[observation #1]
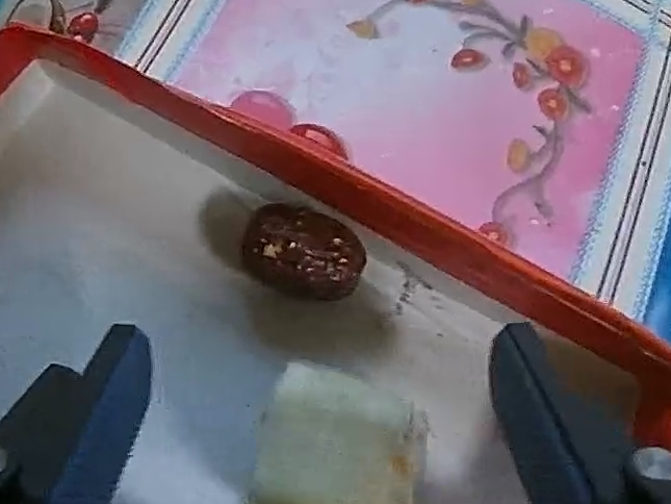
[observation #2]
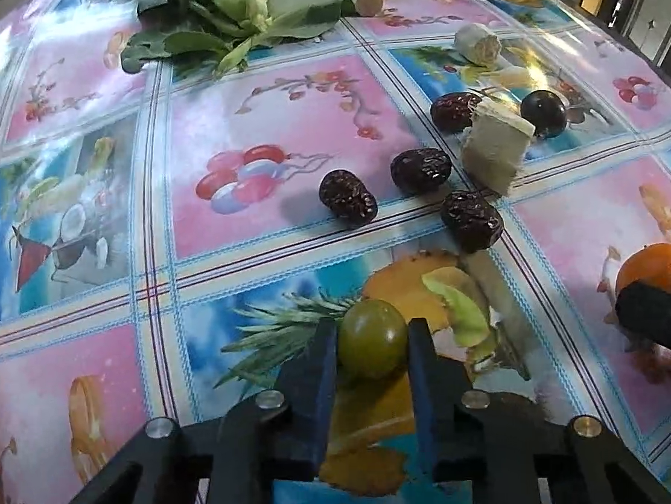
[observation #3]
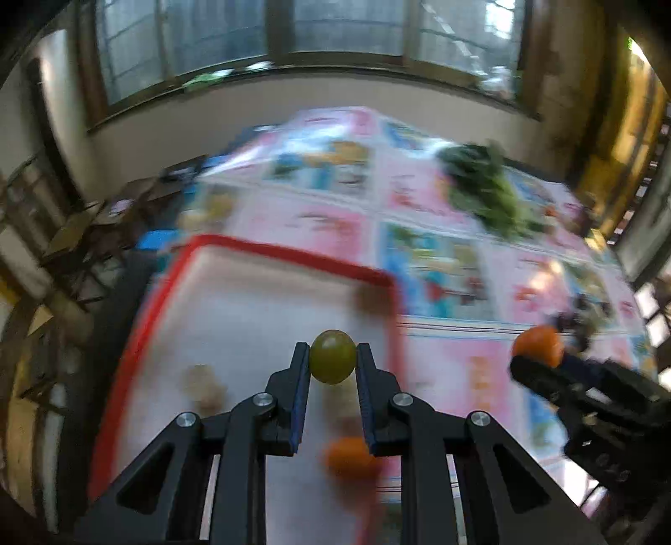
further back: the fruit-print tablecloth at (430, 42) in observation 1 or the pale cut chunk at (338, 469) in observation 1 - the fruit-print tablecloth
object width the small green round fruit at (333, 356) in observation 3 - 2 cm
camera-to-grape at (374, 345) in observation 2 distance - 10 cm
